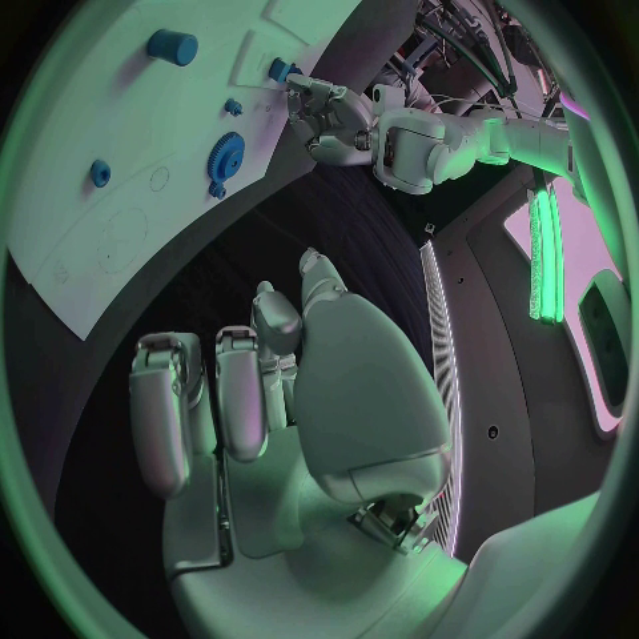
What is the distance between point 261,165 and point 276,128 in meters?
0.071

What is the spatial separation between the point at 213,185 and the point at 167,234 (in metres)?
0.084

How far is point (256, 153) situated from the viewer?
0.828ft

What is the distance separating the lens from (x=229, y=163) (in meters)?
0.183

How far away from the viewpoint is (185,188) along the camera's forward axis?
0.162 meters

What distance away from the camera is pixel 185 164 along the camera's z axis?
138mm

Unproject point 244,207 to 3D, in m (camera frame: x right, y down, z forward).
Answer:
(-0.176, -0.225, 0.399)

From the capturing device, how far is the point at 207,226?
30.3cm

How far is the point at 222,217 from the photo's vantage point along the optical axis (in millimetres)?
337

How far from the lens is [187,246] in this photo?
0.272 m

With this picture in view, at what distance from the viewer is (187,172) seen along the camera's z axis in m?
0.148

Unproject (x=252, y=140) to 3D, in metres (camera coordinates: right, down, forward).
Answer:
(-0.096, -0.220, 0.215)

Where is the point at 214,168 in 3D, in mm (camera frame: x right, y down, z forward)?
(-125, -151, 175)

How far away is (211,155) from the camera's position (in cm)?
16.3

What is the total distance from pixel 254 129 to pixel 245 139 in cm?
1.9

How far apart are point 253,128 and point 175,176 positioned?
131mm
